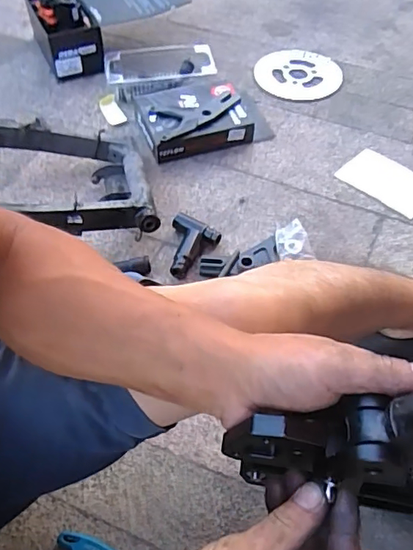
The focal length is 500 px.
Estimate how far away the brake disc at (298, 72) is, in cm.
99.7
